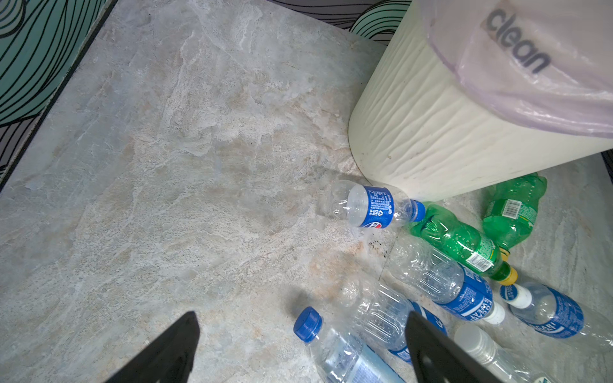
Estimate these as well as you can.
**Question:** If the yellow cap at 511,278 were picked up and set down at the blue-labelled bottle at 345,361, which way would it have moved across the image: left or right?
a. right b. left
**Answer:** b

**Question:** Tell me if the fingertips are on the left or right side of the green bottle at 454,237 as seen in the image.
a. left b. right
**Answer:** a

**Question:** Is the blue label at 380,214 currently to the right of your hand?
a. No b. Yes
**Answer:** b

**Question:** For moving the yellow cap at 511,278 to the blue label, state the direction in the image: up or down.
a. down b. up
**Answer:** b

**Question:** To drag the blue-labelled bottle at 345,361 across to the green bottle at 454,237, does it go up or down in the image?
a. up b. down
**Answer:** a

